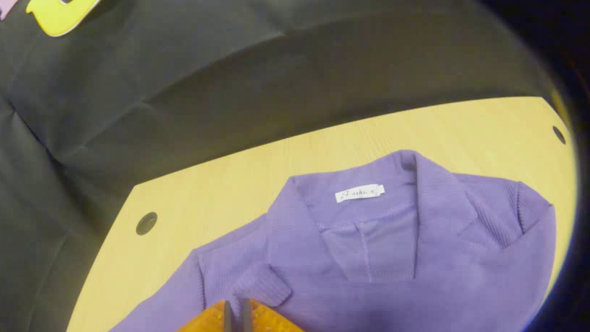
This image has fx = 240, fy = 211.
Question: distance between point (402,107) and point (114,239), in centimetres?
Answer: roughly 60.2 centimetres

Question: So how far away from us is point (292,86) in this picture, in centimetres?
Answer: roughly 33.9 centimetres

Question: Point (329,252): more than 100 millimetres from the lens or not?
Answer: yes

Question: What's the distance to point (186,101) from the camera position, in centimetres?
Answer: roughly 35.7 centimetres

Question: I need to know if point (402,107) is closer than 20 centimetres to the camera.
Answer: no

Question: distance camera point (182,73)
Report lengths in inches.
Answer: roughly 12.6 inches

